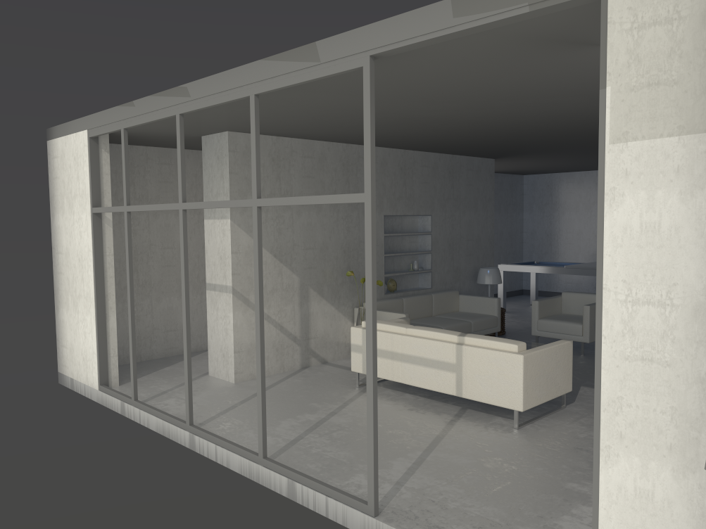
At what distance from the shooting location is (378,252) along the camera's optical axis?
7637 mm

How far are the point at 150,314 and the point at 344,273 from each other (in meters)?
2.34

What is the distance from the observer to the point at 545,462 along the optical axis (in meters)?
4.15

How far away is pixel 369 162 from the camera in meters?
3.27

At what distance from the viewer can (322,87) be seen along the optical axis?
4126 millimetres

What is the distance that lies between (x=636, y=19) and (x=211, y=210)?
15.8 ft

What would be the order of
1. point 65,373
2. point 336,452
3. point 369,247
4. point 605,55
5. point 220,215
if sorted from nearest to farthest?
point 605,55 → point 369,247 → point 336,452 → point 220,215 → point 65,373

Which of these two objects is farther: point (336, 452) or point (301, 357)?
point (301, 357)

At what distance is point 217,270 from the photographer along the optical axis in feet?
20.9

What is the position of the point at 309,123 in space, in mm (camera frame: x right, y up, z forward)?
(-395, 1277, 5653)

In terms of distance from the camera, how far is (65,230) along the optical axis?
6.45 meters

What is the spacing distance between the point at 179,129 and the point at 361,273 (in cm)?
331

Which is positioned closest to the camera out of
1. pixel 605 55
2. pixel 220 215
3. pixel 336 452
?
pixel 605 55

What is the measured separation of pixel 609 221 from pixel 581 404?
3.48m

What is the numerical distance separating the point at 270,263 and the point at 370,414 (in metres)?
3.38

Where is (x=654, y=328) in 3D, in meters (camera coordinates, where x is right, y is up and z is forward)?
(1.10, -0.23, 2.28)

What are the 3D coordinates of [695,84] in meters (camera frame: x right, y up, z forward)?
(1.17, 0.62, 2.13)

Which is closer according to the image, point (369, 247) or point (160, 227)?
point (369, 247)

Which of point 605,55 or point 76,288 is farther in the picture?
point 76,288

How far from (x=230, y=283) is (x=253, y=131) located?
8.22ft

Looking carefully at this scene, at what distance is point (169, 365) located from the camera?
7081 millimetres

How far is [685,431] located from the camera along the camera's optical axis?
222cm

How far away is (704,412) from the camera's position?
2.17m
